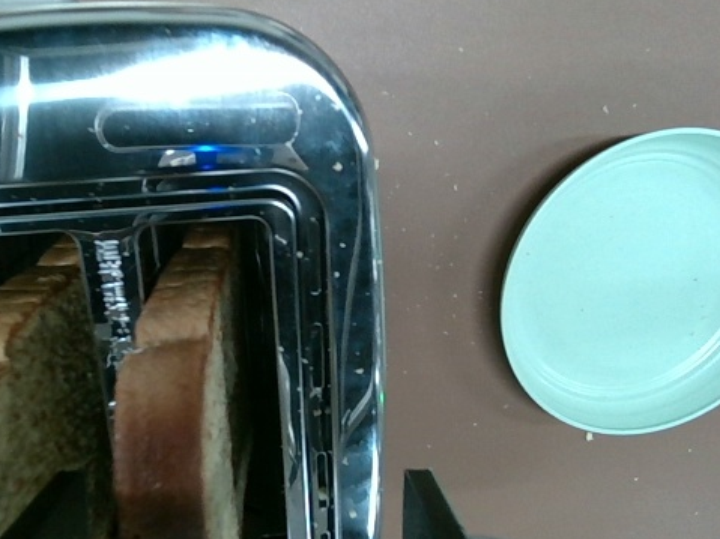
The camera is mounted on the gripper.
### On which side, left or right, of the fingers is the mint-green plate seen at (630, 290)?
Right, no doubt.

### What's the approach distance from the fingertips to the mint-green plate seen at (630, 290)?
0.212 metres forward.

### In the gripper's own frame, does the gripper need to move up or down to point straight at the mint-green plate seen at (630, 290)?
Go up.

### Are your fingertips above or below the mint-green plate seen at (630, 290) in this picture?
The fingertips appear below the mint-green plate seen at (630, 290) in the picture.

